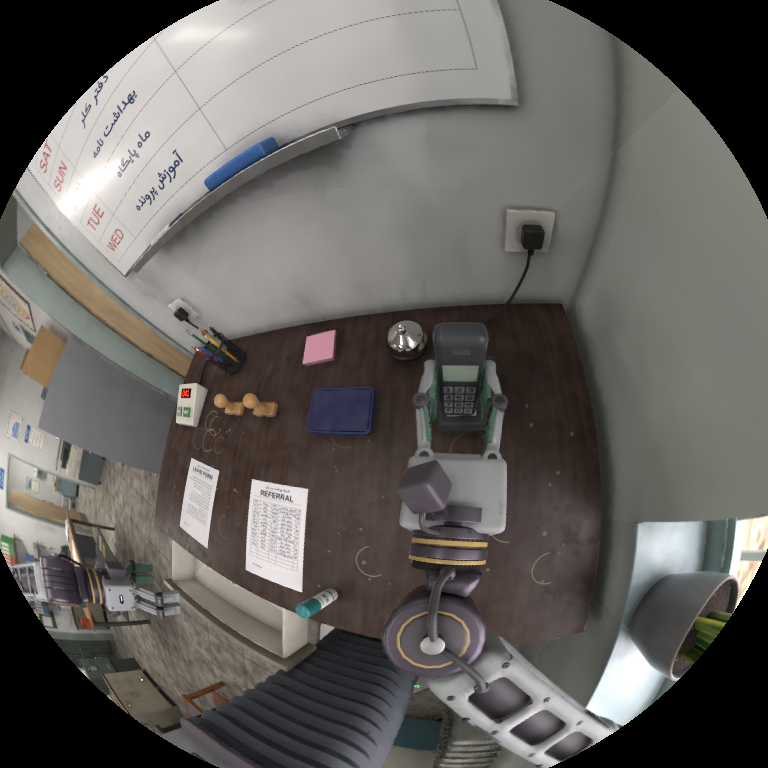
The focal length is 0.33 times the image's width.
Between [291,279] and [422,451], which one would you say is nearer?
[422,451]

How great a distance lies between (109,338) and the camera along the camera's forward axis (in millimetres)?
896

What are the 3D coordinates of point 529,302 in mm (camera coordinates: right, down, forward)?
(316, -177, 465)

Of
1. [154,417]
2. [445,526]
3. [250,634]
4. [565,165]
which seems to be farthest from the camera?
[154,417]

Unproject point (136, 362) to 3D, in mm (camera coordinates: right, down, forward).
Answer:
(-1686, -146, 1119)

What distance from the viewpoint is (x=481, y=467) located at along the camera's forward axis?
17.8cm

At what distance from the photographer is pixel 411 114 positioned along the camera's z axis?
0.592 feet

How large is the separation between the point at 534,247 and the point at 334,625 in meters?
0.724

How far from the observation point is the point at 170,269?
0.412 metres

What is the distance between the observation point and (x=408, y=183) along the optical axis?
28.0 cm

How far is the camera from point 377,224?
13.86 inches

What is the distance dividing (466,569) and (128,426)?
7.055ft

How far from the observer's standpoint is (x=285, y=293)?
51.5cm

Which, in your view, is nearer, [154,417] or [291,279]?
[291,279]

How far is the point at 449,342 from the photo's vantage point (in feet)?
0.658

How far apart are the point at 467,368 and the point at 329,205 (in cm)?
32.6

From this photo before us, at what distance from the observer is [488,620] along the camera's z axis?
9.62 inches

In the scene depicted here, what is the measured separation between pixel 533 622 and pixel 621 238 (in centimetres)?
60.7

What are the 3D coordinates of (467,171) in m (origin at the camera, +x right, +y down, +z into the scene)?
(0.116, -0.294, 0.247)

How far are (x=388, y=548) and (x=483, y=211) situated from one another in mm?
550

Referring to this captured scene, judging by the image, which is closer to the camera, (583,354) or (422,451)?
(422,451)

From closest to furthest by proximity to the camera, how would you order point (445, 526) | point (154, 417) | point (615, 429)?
1. point (445, 526)
2. point (615, 429)
3. point (154, 417)

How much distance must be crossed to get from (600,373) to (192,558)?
1282 millimetres
